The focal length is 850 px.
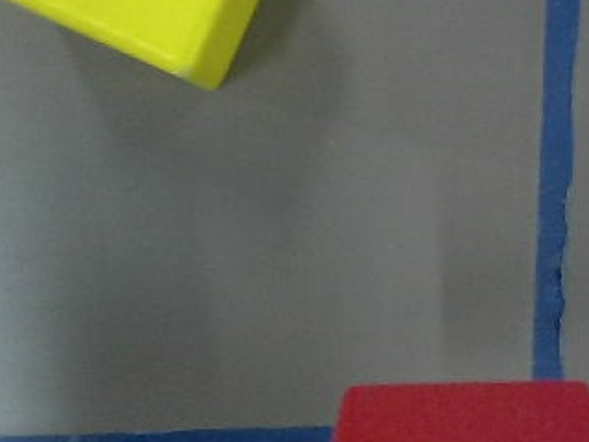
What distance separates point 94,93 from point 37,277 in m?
0.05

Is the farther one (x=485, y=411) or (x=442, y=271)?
(x=442, y=271)

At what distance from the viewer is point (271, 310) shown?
24.6 centimetres

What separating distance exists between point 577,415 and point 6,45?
179 millimetres

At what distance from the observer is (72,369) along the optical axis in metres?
0.25

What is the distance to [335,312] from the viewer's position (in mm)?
245

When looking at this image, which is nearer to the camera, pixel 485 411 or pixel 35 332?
pixel 485 411

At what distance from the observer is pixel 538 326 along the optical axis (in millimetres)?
243

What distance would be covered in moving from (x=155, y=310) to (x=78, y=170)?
0.145 ft

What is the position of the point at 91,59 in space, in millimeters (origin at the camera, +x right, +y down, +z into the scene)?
(-55, -44, 243)

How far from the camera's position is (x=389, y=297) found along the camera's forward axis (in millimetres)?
244

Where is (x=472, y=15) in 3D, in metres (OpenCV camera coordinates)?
(0.050, -0.058, 0.237)

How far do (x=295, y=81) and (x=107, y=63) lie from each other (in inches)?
2.01

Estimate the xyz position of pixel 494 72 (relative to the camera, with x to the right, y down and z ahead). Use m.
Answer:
(0.057, -0.042, 0.238)

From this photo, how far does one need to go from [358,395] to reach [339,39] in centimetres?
11.2

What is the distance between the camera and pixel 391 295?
24.4 cm

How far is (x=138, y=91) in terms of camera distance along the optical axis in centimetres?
24.3

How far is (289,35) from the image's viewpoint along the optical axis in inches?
9.42

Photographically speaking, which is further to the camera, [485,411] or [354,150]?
[354,150]

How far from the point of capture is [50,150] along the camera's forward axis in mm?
245

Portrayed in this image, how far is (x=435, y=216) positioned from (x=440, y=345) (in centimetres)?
3.8
